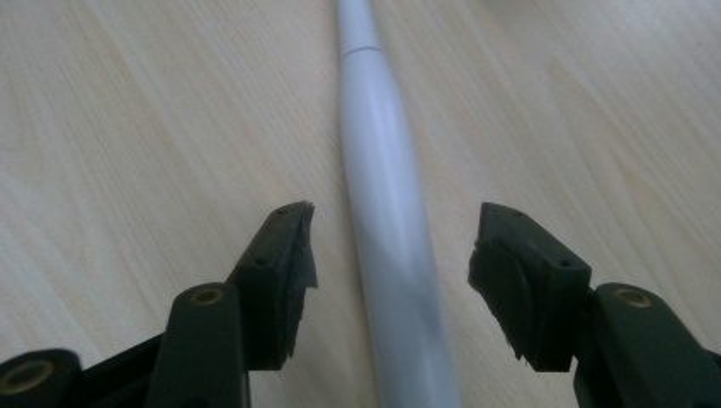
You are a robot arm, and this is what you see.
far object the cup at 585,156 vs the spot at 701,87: not in frame
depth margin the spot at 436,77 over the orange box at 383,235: not in the image
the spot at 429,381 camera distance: 4 in
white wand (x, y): 386,255
